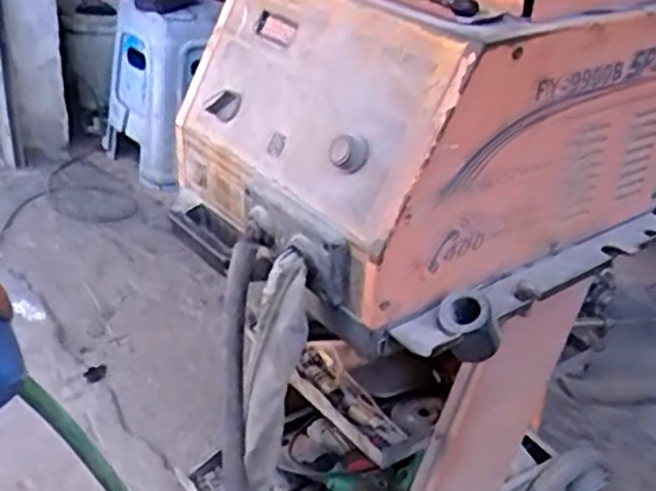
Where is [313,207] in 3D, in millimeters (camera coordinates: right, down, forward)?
(-14, -37, 788)

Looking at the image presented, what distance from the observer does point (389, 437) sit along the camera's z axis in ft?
3.284

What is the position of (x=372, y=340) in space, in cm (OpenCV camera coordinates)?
(4.4, 9.4, 78.4)

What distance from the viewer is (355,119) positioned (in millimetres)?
783

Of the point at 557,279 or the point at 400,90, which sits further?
the point at 557,279

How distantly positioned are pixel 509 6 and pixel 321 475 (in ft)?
2.380

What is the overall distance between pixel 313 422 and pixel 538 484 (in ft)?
1.201

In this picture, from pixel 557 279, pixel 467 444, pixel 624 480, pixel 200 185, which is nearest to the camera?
pixel 557 279

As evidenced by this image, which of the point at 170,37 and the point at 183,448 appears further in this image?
the point at 170,37

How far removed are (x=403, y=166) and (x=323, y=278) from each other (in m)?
0.136

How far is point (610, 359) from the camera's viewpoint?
1770 millimetres

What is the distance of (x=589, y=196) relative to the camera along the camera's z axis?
0.953 meters

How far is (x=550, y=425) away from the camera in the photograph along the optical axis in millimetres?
1535

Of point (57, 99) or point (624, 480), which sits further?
point (57, 99)

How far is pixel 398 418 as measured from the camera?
3.372ft

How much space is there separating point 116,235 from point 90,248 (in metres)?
0.088

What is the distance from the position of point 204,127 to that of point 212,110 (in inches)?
0.97

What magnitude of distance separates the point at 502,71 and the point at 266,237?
0.293 m

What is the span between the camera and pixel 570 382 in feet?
5.493

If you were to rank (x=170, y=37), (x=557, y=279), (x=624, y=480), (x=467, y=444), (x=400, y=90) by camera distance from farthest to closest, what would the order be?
(x=170, y=37)
(x=624, y=480)
(x=467, y=444)
(x=557, y=279)
(x=400, y=90)

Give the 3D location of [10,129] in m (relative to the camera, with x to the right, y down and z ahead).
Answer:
(-0.905, -0.328, 2.348)

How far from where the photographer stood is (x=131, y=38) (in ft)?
7.950

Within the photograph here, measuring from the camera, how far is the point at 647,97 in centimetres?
89.8
